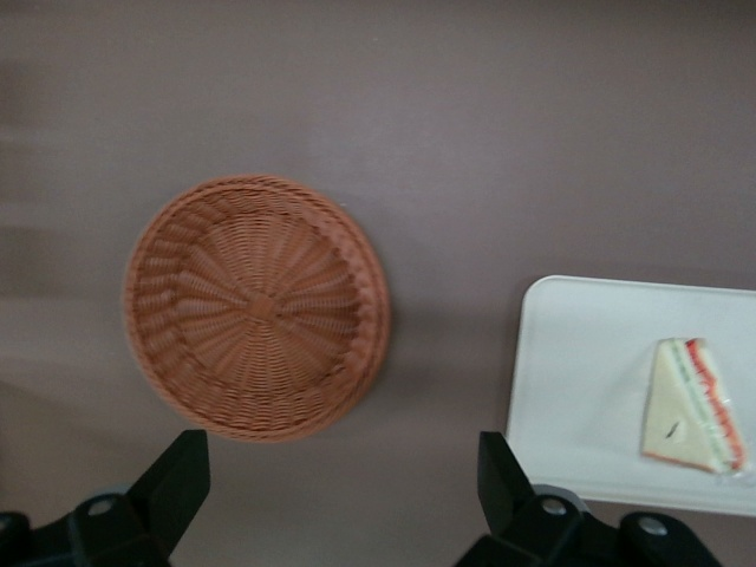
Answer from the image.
**Question:** With respect to the sandwich, is the round reddish-brown wicker basket at (x=254, y=307) on the right or the left as seen in the photo?
**Answer:** Left

**Question:** To put the cream tray at (x=579, y=356) where the sandwich is, should it go right or left in the photo?
**Answer:** Right

**Question:** Is the sandwich narrow enough to fit in a gripper that opens to 0.2 m? (yes/no)
**Answer:** Yes

**Question:** Which direction on screen, down or up, brings the round reddish-brown wicker basket at (x=254, y=307) to the sandwich?
**Answer:** Down

